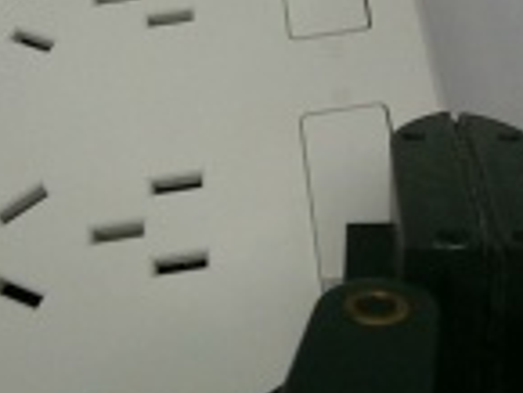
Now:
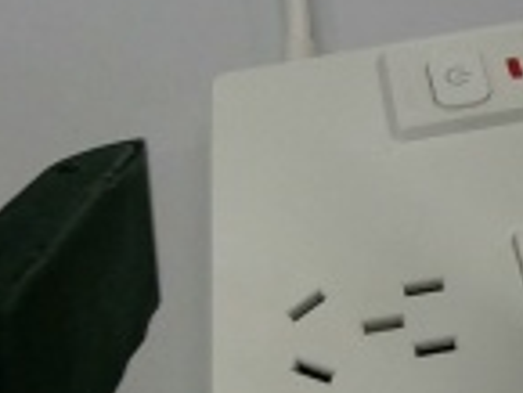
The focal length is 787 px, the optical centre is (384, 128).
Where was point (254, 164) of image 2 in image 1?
out of view
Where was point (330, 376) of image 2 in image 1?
[49, 46]
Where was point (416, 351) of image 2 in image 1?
[148, 22]
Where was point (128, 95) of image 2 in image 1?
out of view
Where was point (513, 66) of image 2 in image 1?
out of view
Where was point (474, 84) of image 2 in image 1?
out of view
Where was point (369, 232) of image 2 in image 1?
out of view
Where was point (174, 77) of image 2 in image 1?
out of view
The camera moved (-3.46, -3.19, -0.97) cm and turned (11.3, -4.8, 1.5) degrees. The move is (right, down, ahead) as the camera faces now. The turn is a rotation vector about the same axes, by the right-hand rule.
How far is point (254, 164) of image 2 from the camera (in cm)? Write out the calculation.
Match in image 1: out of view, so can't triangulate
Depth by eye ≈ 17.9 cm
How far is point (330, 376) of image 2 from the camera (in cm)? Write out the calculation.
Match in image 1: (49, 46)
Lens distortion: small
Corrected for the turn = (49, 46) rotated by (-11.3, 4.8, -1.5) degrees = (125, 210)
Shift in x = 125 − 330 = -205 px
Pixels from centre = 125 − 384 = -259 px
Depth = (focal length × move right − pixels from centre × move ahead) ÷ shift = (787 × (-3.46) − (-259) × (-0.97)) ÷ (-205) = (-2723.02 − 251.23) ÷ (-205) = -2974.25 ÷ (-205) = 14.5 cm
